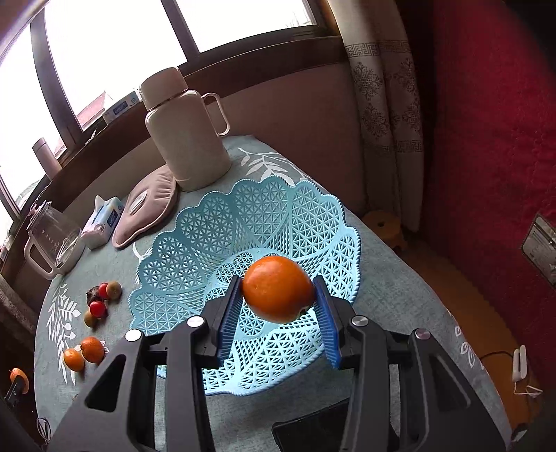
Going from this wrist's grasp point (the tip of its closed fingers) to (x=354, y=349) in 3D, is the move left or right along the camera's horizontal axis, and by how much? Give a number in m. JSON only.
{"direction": "right", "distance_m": 0.027}

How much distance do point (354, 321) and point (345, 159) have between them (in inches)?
35.25

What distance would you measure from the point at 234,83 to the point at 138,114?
0.994ft

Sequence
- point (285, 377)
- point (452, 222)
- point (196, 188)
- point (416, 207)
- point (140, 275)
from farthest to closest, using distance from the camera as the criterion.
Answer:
point (416, 207) > point (452, 222) > point (196, 188) > point (140, 275) > point (285, 377)

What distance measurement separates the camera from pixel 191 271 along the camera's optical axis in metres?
0.230

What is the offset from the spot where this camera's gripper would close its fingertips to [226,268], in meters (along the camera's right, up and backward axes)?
(-0.057, -0.009, -0.105)

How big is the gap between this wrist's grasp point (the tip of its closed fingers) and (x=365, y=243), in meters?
0.118

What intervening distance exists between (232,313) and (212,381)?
78 mm

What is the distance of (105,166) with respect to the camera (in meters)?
0.492

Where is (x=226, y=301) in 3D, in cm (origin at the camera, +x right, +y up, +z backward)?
(-2.3, -3.4, -9.2)

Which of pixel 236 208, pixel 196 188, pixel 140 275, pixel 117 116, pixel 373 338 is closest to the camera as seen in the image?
pixel 373 338

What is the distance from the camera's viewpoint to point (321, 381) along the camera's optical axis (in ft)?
0.404

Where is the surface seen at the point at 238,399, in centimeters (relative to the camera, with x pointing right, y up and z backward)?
(-3.0, -13.7, -12.9)

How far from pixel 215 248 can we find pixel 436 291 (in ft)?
3.136

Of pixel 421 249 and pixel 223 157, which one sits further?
pixel 421 249

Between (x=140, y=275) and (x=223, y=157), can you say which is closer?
(x=140, y=275)

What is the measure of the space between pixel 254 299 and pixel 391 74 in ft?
2.689

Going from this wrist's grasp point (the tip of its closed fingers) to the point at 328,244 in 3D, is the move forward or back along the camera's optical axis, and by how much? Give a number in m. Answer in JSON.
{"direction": "forward", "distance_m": 0.053}

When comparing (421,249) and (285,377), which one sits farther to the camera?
(421,249)

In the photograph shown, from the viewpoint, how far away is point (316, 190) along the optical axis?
0.194 meters

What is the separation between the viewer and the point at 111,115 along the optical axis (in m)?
0.422

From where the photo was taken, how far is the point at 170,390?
1.63 inches

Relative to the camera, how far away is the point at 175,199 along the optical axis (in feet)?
1.223

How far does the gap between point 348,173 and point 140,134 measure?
2.757 feet

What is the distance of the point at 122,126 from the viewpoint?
458 mm

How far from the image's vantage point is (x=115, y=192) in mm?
548

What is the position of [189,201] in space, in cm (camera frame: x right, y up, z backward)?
(-15.7, 4.9, -36.5)
